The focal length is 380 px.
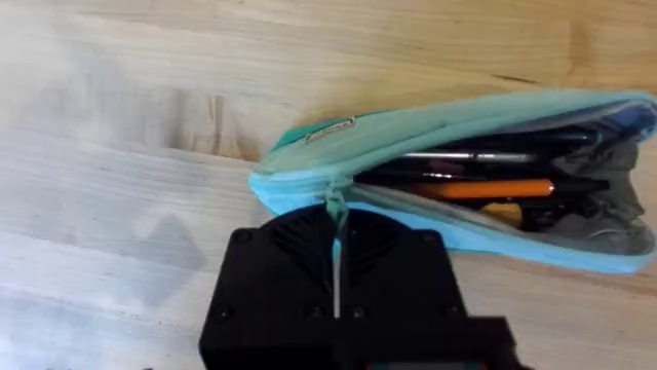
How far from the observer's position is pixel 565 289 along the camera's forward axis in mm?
272

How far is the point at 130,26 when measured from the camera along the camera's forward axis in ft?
0.950

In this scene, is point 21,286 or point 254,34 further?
point 21,286

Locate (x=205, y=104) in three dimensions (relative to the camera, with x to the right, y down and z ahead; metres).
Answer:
(-0.097, -0.058, 0.287)

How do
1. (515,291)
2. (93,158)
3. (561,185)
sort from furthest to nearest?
(93,158)
(515,291)
(561,185)

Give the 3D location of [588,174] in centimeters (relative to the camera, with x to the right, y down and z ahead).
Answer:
(16.1, -0.3, 23.6)

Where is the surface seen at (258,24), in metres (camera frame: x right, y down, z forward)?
(-0.056, -0.116, 0.281)

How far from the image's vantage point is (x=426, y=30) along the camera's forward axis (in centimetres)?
27.2

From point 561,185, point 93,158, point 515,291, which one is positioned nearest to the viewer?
point 561,185

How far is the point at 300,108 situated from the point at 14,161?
0.236 meters

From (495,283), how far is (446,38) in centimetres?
18.2

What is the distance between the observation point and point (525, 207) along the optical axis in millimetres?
239

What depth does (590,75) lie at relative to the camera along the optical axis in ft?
0.866

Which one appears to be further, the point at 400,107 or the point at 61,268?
the point at 61,268

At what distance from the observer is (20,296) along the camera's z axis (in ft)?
1.005

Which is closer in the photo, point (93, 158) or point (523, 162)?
point (523, 162)

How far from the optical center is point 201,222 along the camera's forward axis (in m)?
0.292

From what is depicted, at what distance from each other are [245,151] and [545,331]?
0.848 feet

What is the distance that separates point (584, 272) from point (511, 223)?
3.29 inches

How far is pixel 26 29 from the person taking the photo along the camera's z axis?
297mm

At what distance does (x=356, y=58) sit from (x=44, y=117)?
25.1cm

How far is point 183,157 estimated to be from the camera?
290mm

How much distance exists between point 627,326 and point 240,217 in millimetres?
293
